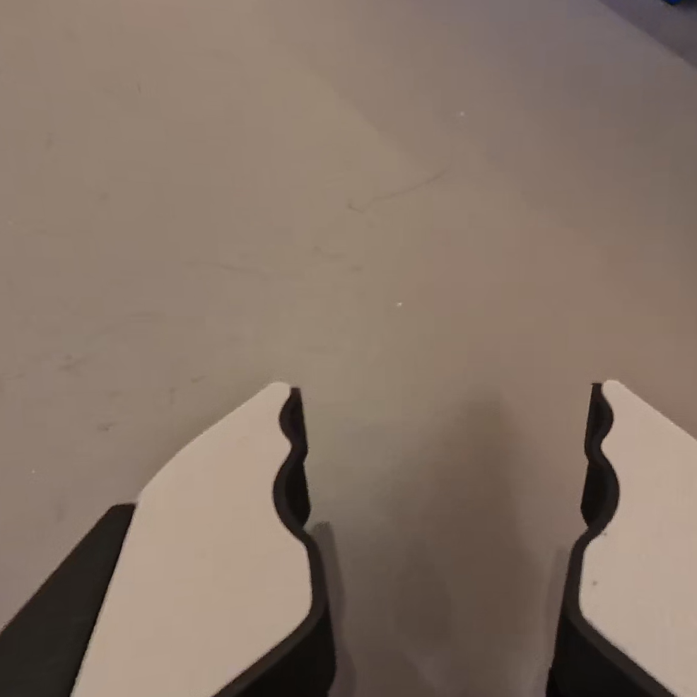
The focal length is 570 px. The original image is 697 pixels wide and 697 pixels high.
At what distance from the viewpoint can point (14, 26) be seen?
0.284 meters

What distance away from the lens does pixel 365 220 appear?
237mm

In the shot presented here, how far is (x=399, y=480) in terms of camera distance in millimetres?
186

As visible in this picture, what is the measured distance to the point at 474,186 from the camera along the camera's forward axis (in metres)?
0.246

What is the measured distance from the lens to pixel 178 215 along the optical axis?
239 mm

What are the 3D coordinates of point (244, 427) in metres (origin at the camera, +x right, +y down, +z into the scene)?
(-0.018, 0.016, 0.112)

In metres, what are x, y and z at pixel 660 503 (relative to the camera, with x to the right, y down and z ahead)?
(0.049, 0.024, 0.079)

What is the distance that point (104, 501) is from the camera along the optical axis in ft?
0.611

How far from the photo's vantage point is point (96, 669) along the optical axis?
2.65 inches

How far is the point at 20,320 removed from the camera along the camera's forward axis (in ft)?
0.713

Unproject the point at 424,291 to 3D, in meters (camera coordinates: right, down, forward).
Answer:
(0.032, -0.020, 0.222)

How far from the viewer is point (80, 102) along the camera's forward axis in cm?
26.5
